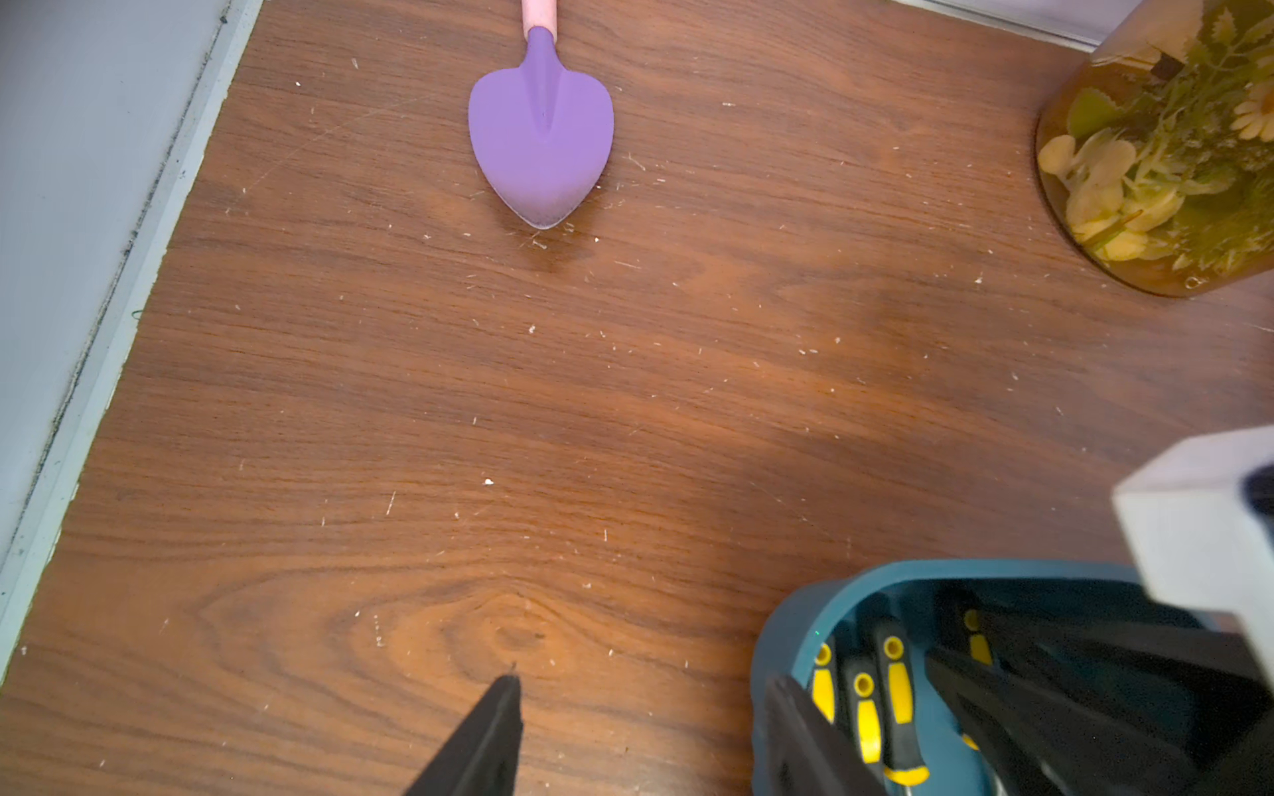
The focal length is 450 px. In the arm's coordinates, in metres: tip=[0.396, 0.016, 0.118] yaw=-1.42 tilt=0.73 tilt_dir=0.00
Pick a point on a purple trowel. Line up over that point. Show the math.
Purple trowel: at (541, 111)
Going straight down, the gripper lands at: (607, 618)
Gap right in the picture ~ -0.038 m
Gap up in the picture ~ 0.232 m
Picture right, in the arm's axes = (cos(yaw), sin(yaw)) = (cos(-1.42), sin(-1.42)) = (0.150, -0.989)
Picture up, in the arm's axes = (-sin(yaw), cos(yaw)) = (0.989, 0.150)
Move = gap right * picture right + gap up * picture up = -0.038 * (0.150, -0.989) + 0.232 * (0.989, 0.150) = (0.224, 0.072) m
Target = tip + move = (0.396, 0.016) + (0.224, 0.072) = (0.620, 0.088) m
Distance to move = sqrt(0.224**2 + 0.072**2) = 0.235 m
Already lined up (within 0.02 m)? 0.235 >= 0.02, so no
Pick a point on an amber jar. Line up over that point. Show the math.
Amber jar: at (1156, 128)
Going straight down, the gripper lands at: (607, 618)
Gap right in the picture ~ 0.256 m
Gap up in the picture ~ 0.209 m
Picture right, in the arm's axes = (cos(yaw), sin(yaw)) = (cos(-1.42), sin(-1.42)) = (0.150, -0.989)
Picture up, in the arm's axes = (-sin(yaw), cos(yaw)) = (0.989, 0.150)
Move = gap right * picture right + gap up * picture up = 0.256 * (0.150, -0.989) + 0.209 * (0.989, 0.150) = (0.245, -0.222) m
Target = tip + move = (0.396, 0.016) + (0.245, -0.222) = (0.641, -0.206) m
Distance to move = sqrt(0.245**2 + (-0.222)**2) = 0.331 m
Already lined up (within 0.02 m)? 0.331 >= 0.02, so no
